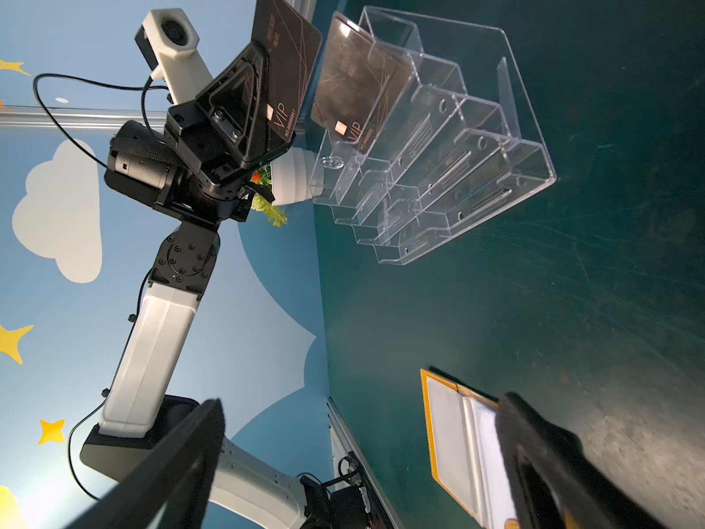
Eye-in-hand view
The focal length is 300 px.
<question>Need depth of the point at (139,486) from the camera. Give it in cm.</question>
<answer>6.5 centimeters.</answer>
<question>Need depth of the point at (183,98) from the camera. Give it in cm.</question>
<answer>24.1 centimeters.</answer>
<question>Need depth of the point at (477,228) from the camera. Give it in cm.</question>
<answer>23.2 centimeters.</answer>
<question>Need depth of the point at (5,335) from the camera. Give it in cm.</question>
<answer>64.5 centimeters.</answer>
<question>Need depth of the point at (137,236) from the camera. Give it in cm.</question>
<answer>71.7 centimeters.</answer>
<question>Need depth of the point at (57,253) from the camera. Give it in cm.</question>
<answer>66.7 centimeters.</answer>
